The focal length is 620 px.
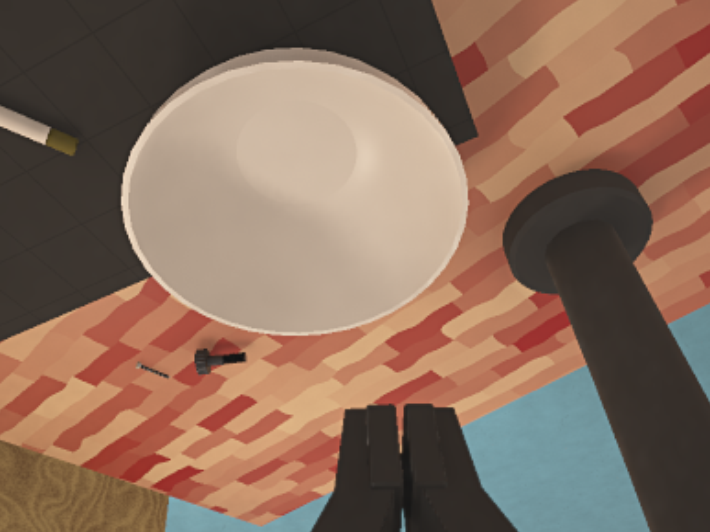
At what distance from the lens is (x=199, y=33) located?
30.4 cm

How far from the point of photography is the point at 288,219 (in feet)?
1.23

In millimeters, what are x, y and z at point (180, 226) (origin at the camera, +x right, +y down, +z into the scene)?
(-95, -20, 340)

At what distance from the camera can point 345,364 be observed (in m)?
0.49

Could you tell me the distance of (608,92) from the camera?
1.130ft

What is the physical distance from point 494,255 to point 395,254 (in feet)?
0.30

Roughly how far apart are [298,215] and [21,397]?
29.0 cm

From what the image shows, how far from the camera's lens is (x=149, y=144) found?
0.944ft

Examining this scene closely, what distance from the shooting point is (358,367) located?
0.49 meters

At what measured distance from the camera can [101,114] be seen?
327mm

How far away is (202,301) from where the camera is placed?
0.34 meters

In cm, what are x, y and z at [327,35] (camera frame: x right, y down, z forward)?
(-1.4, -10.9, 31.0)

